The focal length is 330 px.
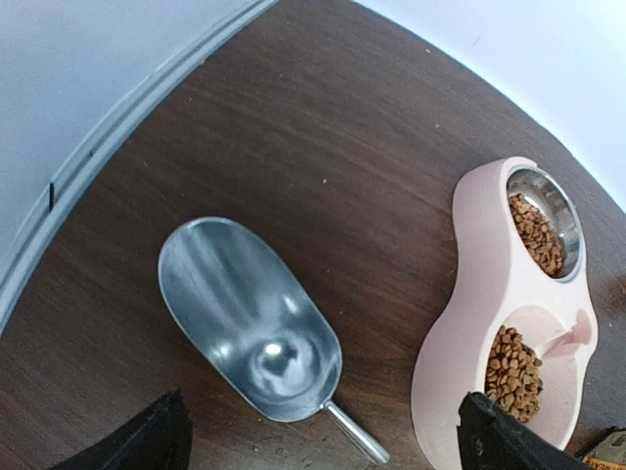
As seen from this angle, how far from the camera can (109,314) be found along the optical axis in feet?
0.549

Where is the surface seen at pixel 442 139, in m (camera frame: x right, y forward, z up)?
(0.127, 0.319, 0.110)

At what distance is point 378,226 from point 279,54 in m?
0.201

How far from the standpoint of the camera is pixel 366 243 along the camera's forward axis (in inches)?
9.51

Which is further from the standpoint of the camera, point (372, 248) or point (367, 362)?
point (372, 248)

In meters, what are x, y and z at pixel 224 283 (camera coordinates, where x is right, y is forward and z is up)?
(-0.042, 0.139, -0.017)

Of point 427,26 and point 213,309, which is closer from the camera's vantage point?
point 213,309

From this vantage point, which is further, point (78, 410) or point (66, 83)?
point (66, 83)

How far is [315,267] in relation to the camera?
222mm

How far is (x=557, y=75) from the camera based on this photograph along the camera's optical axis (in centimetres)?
38.0

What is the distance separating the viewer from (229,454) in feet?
0.528

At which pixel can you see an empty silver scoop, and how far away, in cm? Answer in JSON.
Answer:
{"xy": [249, 318], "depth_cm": 14.4}

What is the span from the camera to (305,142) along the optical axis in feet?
0.848

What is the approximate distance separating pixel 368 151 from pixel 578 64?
1.344ft

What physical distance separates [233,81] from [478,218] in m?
0.242

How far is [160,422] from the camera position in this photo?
0.248ft

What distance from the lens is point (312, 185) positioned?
0.804 ft

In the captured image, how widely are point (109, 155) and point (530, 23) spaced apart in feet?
1.779
